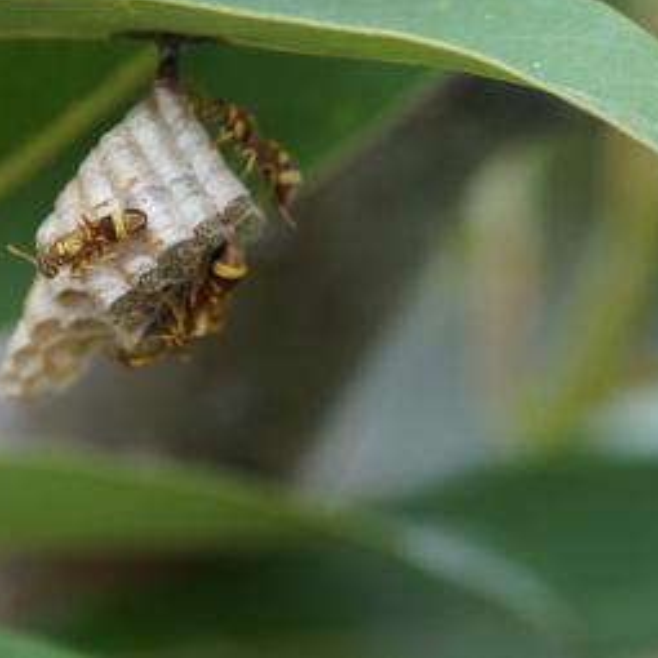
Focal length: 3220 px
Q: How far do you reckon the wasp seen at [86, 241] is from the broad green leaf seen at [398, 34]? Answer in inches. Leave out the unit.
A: 1.9
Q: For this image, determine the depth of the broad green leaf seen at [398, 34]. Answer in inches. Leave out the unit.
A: 11.6
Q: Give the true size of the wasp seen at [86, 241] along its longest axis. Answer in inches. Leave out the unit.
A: 0.5
